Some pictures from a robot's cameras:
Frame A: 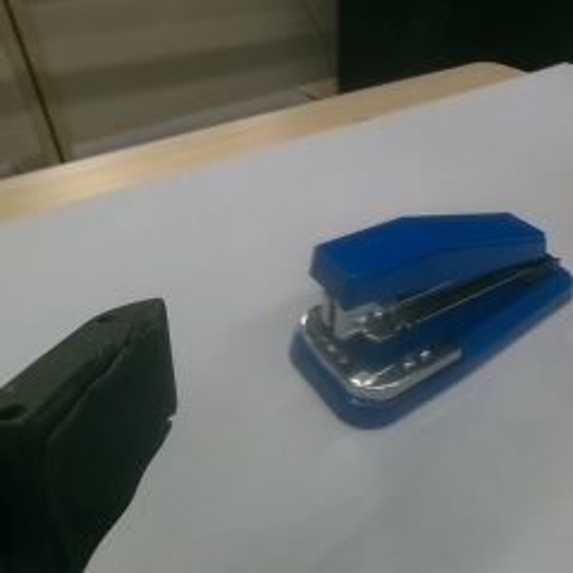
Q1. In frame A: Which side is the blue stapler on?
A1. Right

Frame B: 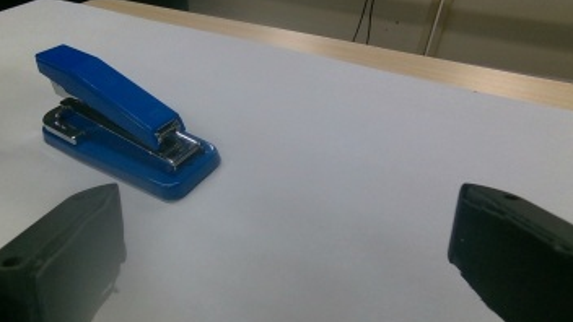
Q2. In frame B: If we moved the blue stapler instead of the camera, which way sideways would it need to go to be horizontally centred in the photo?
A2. Right

